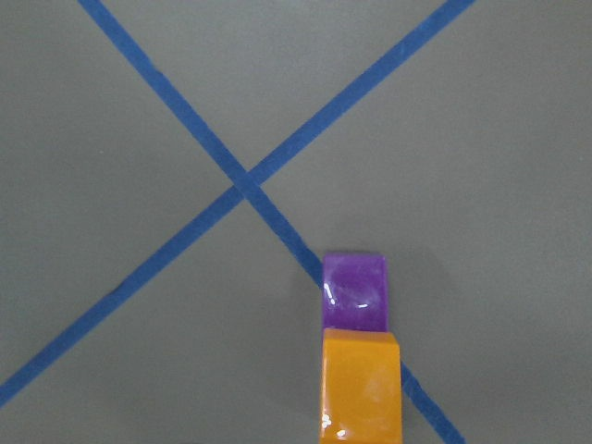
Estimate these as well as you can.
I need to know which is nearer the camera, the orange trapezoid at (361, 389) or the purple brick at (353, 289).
the orange trapezoid
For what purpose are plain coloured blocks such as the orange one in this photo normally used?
Stacking and building
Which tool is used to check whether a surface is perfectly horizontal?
A spirit level
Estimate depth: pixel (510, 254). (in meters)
0.222 m
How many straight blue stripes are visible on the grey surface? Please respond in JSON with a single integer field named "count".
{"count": 2}
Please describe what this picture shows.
The picture shows an orange block and a purple block close together on a grey surface marked with crossing blue stripes.
